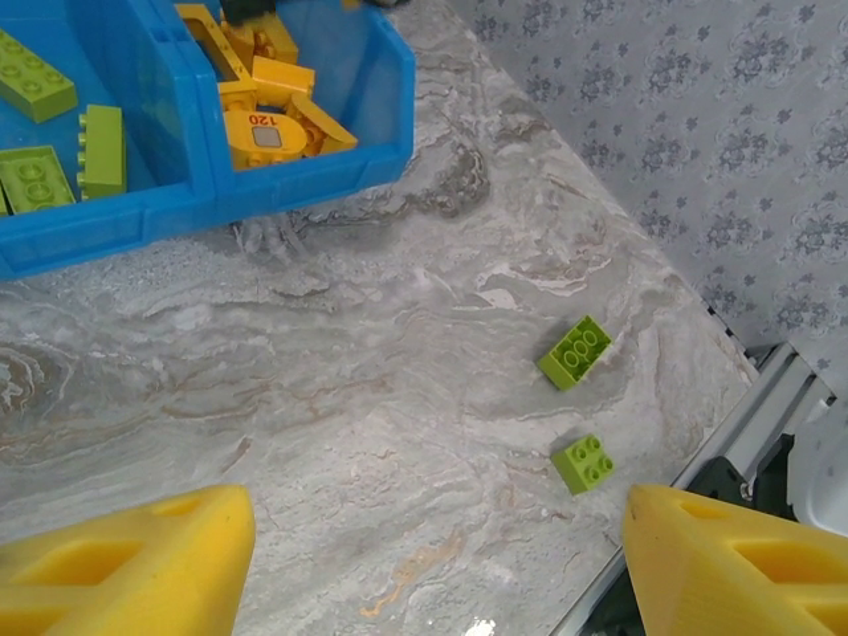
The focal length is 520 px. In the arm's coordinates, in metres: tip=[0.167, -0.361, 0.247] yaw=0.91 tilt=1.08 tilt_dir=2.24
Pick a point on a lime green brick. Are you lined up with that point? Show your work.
Lime green brick: pixel (33, 86)
Spot straight below the gripper: (260, 604)
Gap right in the image ≈ -0.200 m
Gap up in the image ≈ 0.283 m
Image right, in the arm's axes = (cos(yaw), sin(yaw)) = (cos(0.91), sin(0.91)) = (0.614, 0.790)
Image up, in the arm's axes = (-sin(yaw), cos(yaw)) = (-0.790, 0.614)
Move = gap right × image right + gap up × image up = -0.200 × (0.614, 0.790) + 0.283 × (-0.790, 0.614) = (-0.346, 0.016) m
Goal = tip + move = (0.167, -0.361) + (-0.346, 0.016) = (-0.179, -0.345) m
Distance to move = √((-0.346)² + 0.016²) = 0.346 m
Lined up (within 0.02 m)? 0.346 ≥ 0.02, so no
